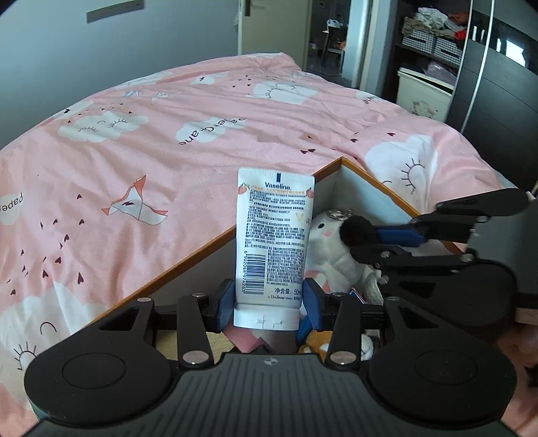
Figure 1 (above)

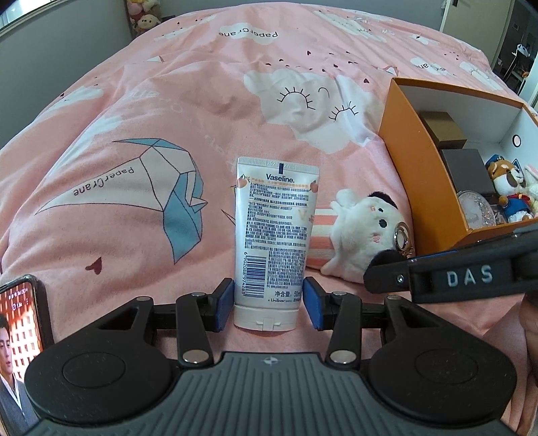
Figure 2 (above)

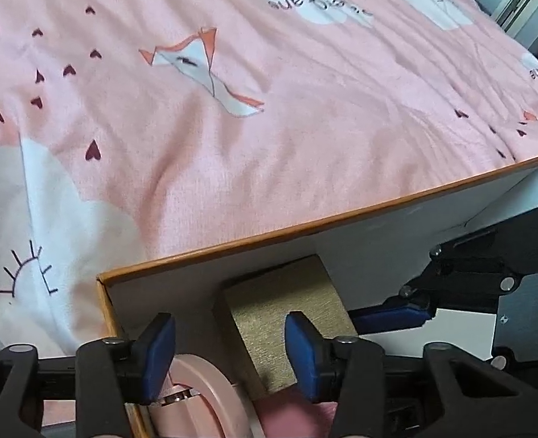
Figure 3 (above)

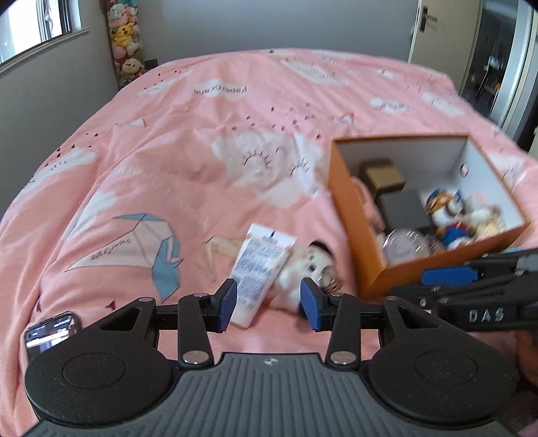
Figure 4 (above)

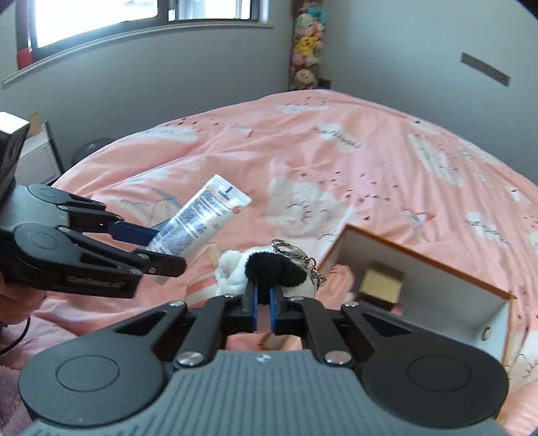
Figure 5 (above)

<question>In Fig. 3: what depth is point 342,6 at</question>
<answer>52.2 centimeters.</answer>
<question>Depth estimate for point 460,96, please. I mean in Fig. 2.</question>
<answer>25.1 centimeters.</answer>
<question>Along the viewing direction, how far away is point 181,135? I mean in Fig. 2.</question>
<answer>21.7 centimeters.</answer>
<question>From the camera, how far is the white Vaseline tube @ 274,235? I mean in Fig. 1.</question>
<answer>15.7 centimeters.</answer>
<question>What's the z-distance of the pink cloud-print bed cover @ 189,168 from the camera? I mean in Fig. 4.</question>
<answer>39.3 centimeters.</answer>
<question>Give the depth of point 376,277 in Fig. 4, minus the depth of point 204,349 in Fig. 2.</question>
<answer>19.2 centimeters.</answer>
